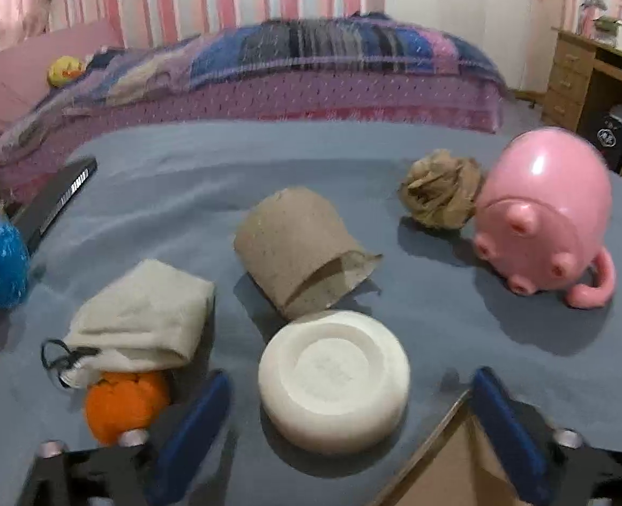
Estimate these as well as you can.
Prompt: From the camera's point of view, which is nearer: the smooth white round puck @ (334, 382) or the point at (129, 316)?
Response: The smooth white round puck @ (334, 382)

Prompt: The point at (233, 35) — depth? In centimetres, please.
Response: 121.6 centimeters

Prompt: Camera distance of the point at (421, 351)? In centimetres, please.
Response: 13.4 centimeters

